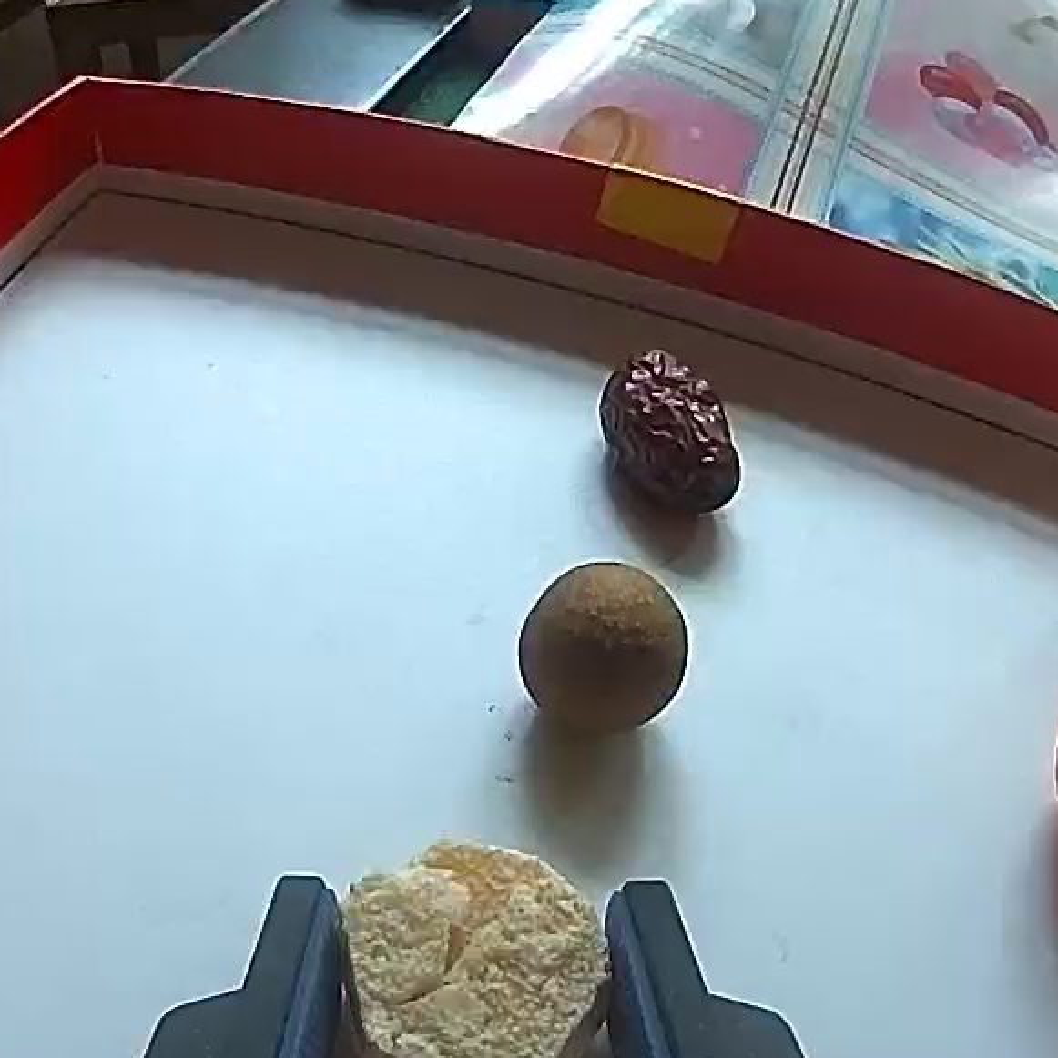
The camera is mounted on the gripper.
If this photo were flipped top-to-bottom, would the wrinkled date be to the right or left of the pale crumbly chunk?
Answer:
Right.
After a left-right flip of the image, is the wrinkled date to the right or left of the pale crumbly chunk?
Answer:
Left.
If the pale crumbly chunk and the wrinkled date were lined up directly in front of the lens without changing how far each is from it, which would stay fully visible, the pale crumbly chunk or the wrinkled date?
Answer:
The pale crumbly chunk.
